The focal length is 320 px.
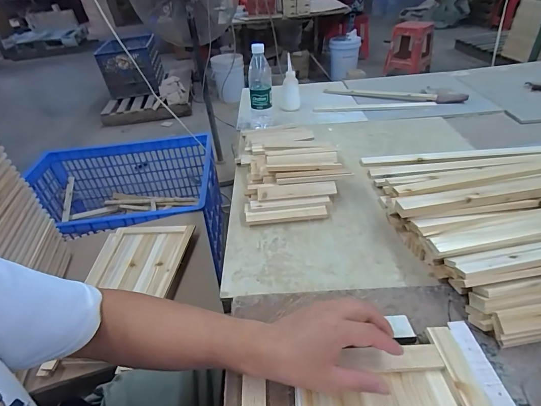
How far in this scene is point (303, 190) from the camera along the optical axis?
0.64m

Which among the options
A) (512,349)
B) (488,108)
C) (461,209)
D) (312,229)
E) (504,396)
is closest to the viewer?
(504,396)

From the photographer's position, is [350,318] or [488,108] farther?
[488,108]

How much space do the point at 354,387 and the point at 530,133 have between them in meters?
0.92

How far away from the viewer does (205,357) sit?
1.180 feet

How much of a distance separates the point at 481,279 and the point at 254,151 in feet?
1.72

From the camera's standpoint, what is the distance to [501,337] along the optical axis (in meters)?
0.40

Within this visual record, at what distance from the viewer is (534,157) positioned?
0.71 metres

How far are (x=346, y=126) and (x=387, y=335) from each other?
712mm

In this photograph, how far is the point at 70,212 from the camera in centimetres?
169.7

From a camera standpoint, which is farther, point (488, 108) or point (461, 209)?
point (488, 108)

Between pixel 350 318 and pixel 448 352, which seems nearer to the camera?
pixel 350 318

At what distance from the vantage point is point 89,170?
166.2 cm

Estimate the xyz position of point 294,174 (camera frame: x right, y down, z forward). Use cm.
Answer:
(4.8, -5.8, 65.0)

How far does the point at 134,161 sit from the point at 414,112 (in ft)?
4.39

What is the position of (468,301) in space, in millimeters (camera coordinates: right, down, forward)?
(273, 135, 439)

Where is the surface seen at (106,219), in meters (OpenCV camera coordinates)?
(-0.589, 0.061, 1.151)

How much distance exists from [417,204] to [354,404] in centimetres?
31.5

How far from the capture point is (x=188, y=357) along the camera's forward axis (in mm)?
364

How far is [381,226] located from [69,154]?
5.289 ft

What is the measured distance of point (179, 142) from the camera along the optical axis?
1620 millimetres

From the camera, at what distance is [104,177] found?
169.5 centimetres

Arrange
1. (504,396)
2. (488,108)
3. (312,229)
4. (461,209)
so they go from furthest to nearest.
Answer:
(488,108)
(312,229)
(461,209)
(504,396)
